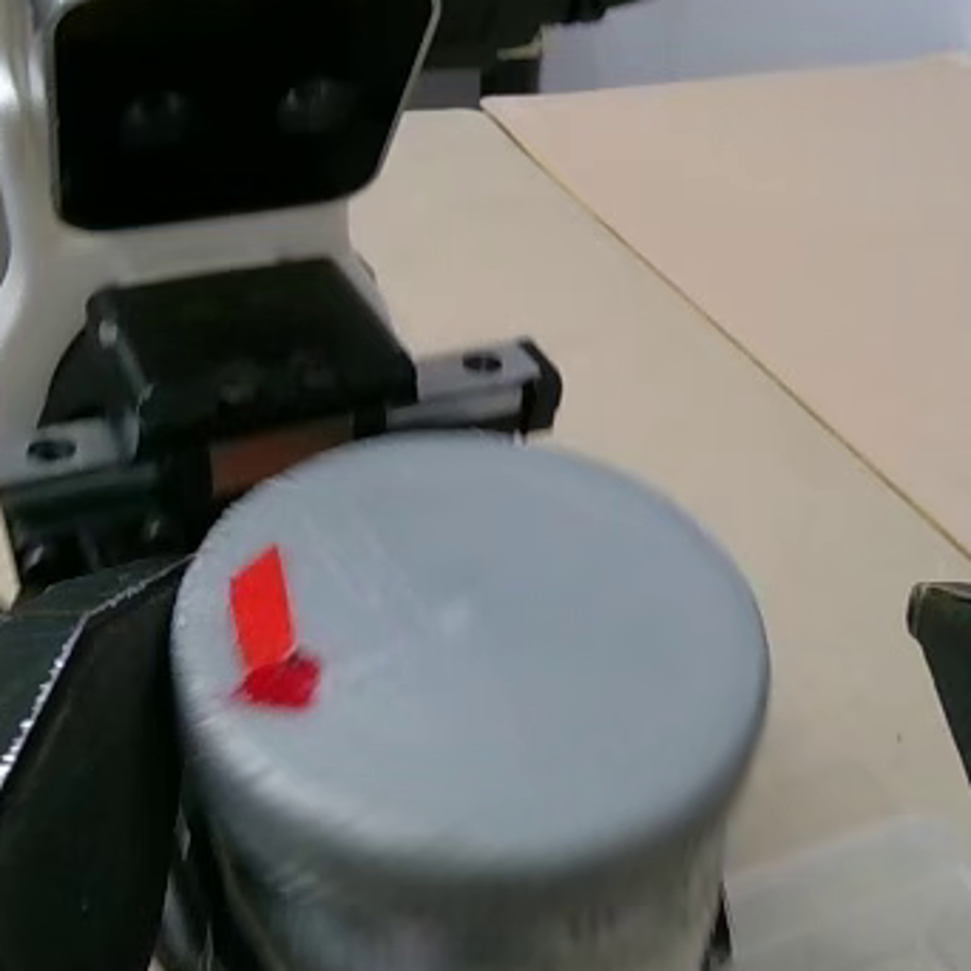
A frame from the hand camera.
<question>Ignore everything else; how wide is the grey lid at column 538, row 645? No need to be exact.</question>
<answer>45mm</answer>
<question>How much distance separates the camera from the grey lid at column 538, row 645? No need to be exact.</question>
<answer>86mm</answer>
